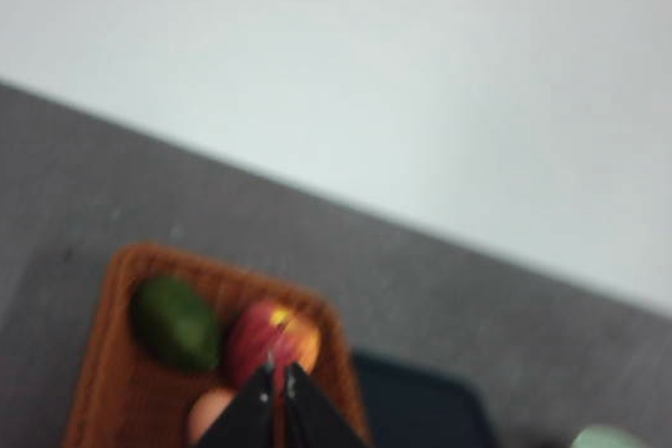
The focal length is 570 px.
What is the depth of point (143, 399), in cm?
41.5
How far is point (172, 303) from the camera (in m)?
0.424
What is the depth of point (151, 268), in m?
0.460
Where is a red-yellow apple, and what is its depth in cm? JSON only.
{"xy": [266, 327], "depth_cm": 42.3}
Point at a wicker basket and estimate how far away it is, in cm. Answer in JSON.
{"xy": [124, 439], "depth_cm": 38.6}
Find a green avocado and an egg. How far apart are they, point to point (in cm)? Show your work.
Green avocado: at (174, 321), depth ≈ 41.9 cm
Egg: at (213, 396), depth ≈ 39.9 cm
Difference in the image plane ≈ 5.9 cm
Depth difference = 41.9 - 39.9 = 2.0 cm
Distance = sqrt(difference in the image plane^2 + depth difference^2) = sqrt(5.9^2 + 2.0^2) = 6.2 cm
